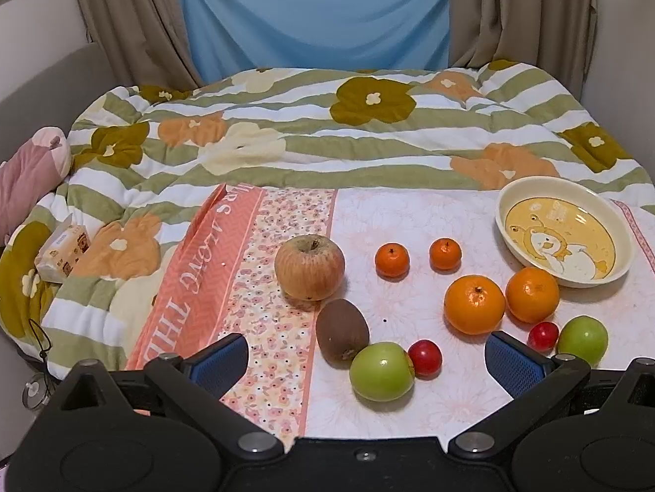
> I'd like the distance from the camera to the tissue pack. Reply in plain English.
I'd say 61.0 cm.
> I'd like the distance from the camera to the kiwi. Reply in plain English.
I'd say 32.9 cm.
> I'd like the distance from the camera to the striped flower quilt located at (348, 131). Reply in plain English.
I'd say 96.3 cm.
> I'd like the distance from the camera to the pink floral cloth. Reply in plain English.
I'd say 47.9 cm.
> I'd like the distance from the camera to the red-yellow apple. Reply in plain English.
I'd say 35.0 cm.
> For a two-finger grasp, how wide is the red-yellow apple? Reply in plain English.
Looks like 7.1 cm.
